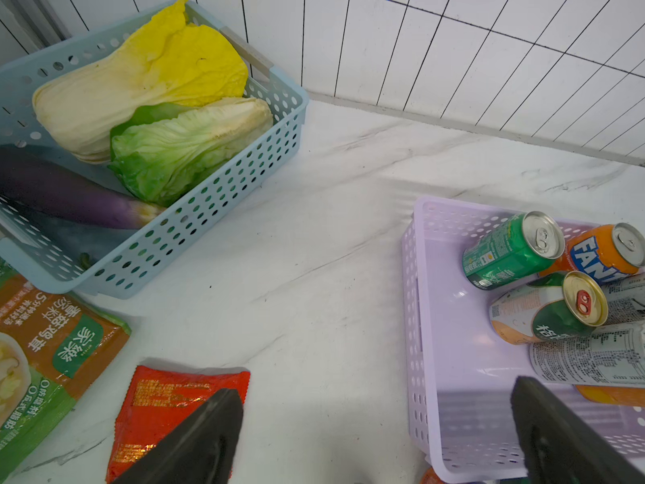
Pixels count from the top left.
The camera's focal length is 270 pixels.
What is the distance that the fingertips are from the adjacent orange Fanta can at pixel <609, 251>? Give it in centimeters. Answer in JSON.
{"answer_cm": 36.1}
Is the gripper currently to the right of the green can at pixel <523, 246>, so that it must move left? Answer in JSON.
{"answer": false}
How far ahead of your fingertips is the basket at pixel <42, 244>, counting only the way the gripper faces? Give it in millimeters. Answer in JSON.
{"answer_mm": 155}
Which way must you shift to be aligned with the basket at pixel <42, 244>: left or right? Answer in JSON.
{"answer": "left"}
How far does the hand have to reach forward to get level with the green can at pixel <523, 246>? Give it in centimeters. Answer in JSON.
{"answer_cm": 19.0}
